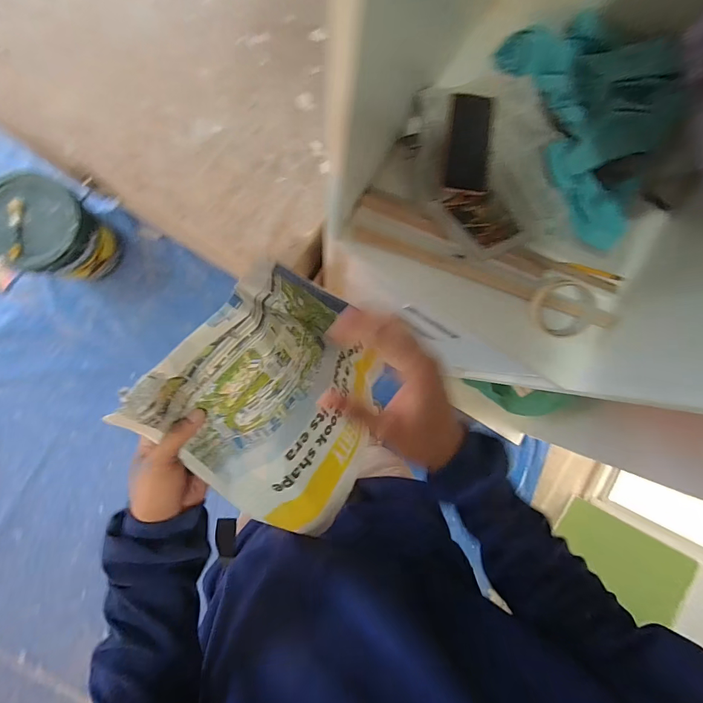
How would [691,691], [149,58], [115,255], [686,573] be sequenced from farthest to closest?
[115,255]
[686,573]
[149,58]
[691,691]

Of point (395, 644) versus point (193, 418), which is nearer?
point (395, 644)

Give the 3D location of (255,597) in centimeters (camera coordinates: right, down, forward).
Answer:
(-10.8, 27.5, 42.1)

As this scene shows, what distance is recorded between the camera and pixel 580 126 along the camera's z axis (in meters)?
0.554

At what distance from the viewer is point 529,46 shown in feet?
1.875

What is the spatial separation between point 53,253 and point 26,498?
0.972 metres

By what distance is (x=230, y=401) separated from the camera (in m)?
0.339

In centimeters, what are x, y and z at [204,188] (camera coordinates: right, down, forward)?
(-29.4, -32.6, 71.7)

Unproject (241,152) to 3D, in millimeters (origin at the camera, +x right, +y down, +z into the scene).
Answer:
(-223, -403, 724)

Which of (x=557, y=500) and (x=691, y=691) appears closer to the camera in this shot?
(x=691, y=691)

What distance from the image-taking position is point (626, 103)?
525 mm

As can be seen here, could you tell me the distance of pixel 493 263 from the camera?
22.35 inches

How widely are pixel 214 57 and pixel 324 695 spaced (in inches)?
38.94

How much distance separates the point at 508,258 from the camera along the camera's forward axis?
58.2 cm

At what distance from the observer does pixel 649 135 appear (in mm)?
518

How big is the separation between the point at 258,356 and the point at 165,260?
4.422 ft

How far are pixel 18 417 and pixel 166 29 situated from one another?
1462 mm

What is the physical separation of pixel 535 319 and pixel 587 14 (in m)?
0.477

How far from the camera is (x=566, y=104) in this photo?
0.561 meters

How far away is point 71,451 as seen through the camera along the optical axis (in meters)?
1.490

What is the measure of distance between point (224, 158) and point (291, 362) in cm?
57.5

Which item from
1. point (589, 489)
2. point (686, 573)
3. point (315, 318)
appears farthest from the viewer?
point (589, 489)

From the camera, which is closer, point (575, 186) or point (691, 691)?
point (691, 691)
